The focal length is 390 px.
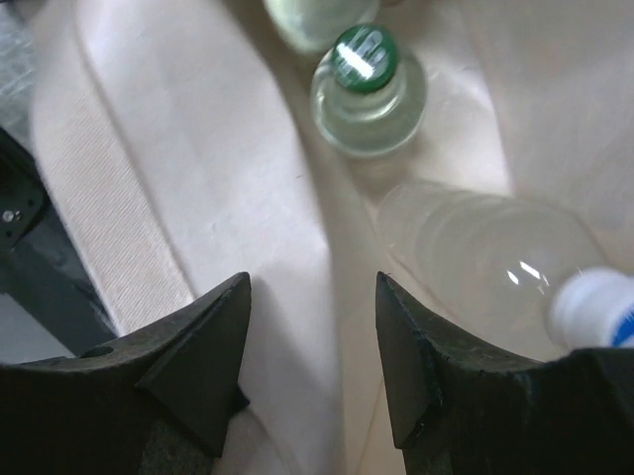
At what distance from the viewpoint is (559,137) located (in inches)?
9.11

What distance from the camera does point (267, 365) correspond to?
0.454 ft

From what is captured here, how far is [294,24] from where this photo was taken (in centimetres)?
19.9

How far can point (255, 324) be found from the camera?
0.467ft

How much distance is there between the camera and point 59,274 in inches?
14.48

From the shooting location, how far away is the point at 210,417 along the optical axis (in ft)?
0.33

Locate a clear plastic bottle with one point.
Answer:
[485, 257]

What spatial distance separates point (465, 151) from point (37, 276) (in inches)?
16.11

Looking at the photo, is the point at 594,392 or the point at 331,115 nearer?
the point at 594,392

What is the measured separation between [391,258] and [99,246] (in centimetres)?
21.6

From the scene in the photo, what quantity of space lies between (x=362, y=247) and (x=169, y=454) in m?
0.24

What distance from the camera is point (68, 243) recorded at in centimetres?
35.8

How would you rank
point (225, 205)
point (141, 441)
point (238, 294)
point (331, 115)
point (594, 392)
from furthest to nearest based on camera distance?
point (331, 115) → point (225, 205) → point (238, 294) → point (141, 441) → point (594, 392)

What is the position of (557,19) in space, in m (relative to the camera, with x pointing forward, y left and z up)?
(0.202, -0.122, 0.114)

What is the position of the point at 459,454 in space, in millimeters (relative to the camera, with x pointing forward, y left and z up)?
(63, -22, -36)

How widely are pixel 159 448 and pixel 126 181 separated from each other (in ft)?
0.34

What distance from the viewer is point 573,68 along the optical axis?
20.4 centimetres

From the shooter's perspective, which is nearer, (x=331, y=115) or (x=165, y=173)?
(x=165, y=173)
